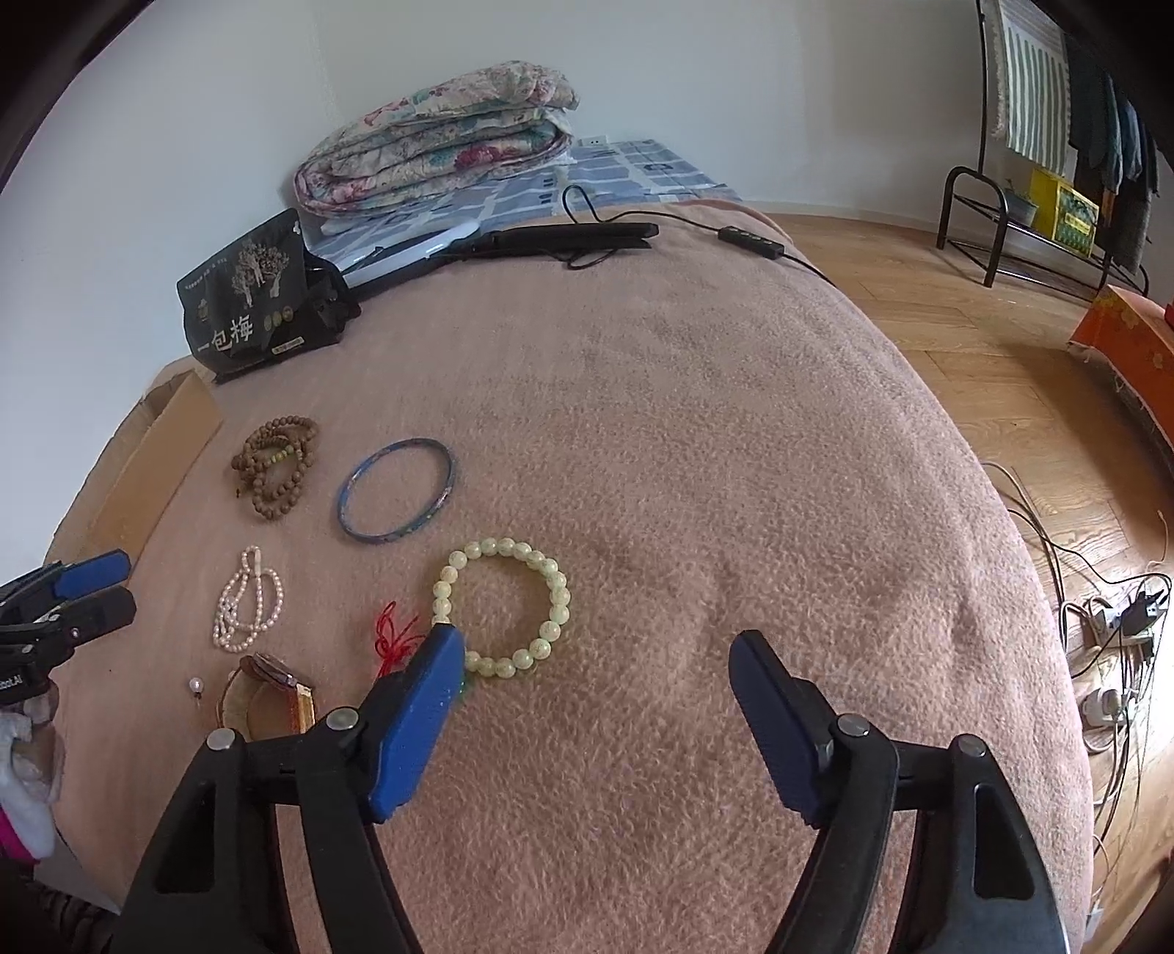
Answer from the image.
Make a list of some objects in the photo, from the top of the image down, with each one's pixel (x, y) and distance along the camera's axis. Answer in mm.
1. black hair straightener: [569, 241]; 388 mm
2. black snack bag: [263, 298]; 342 mm
3. brown wooden bead bracelet: [279, 439]; 275 mm
4. white pearl bracelet: [226, 624]; 189 mm

